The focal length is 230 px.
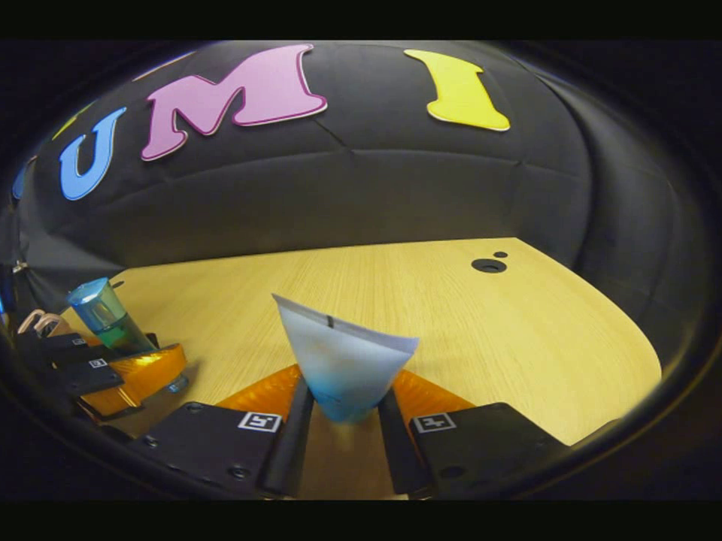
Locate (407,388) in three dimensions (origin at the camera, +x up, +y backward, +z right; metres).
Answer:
(-0.072, -0.105, 0.027)

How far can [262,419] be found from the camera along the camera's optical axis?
0.203 ft

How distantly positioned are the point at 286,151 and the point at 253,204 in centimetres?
14.1

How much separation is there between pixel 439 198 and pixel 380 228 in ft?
0.465

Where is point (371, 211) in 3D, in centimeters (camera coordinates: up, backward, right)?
(13.1, -43.1, 2.3)

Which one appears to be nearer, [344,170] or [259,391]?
[259,391]

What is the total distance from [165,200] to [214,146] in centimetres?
20.6

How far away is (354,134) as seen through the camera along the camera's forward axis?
1.078ft

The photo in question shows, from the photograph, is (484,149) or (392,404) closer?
(392,404)

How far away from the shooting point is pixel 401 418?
76 mm

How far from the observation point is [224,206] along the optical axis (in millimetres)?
392

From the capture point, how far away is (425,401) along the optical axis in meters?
0.090

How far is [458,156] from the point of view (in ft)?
1.151

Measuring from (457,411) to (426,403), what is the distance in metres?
0.021

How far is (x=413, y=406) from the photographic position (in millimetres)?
85

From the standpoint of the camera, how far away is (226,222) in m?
0.418

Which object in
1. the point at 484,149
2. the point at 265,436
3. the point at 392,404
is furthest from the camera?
the point at 484,149

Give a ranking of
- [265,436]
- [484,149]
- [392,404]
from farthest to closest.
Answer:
[484,149] → [392,404] → [265,436]

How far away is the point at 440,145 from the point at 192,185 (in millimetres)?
510

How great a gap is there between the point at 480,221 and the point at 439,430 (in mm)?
497

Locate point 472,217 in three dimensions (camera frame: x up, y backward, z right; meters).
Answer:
(0.136, -0.441, 0.247)

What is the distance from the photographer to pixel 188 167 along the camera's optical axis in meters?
0.314

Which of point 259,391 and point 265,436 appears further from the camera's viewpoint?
point 259,391
